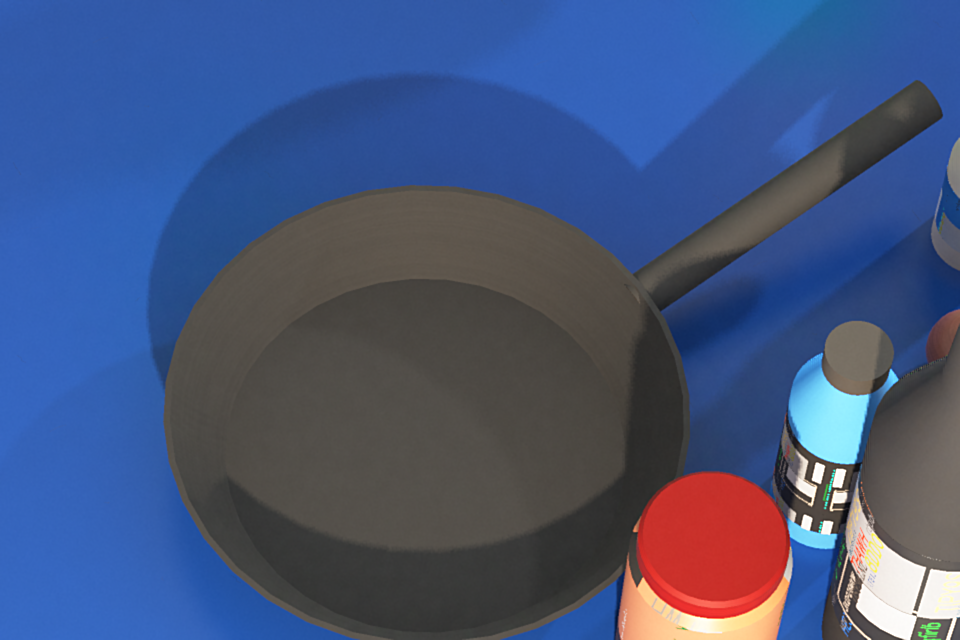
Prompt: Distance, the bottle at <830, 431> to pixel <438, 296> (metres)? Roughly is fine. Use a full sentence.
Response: The Euclidean distance from the bottle at <830, 431> to pixel <438, 296> measures 0.2 m.

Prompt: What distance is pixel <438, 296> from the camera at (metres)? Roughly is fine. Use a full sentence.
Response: Pixel <438, 296> has a depth from the camera of 1.8 m.

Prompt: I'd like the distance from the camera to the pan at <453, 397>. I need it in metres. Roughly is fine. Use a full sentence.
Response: The estimated depth of the pan at <453, 397> from the camera is 1.8 m.

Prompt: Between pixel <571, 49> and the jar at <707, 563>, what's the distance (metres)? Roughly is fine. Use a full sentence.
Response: Measured point to point, pixel <571, 49> and the jar at <707, 563> are 0.4 m apart.

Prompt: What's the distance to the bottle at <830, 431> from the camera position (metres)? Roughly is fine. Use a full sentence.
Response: From where the picture was taken, the bottle at <830, 431> is about 1.7 m away.

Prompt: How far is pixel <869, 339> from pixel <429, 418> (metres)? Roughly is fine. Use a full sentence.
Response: As the crow flies, pixel <869, 339> to pixel <429, 418> is 0.2 m.

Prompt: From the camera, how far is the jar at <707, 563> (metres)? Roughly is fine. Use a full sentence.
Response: From the viewpoint of this photo, the jar at <707, 563> is 1.6 m away.

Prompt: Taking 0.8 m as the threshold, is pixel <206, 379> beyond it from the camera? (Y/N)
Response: Y.

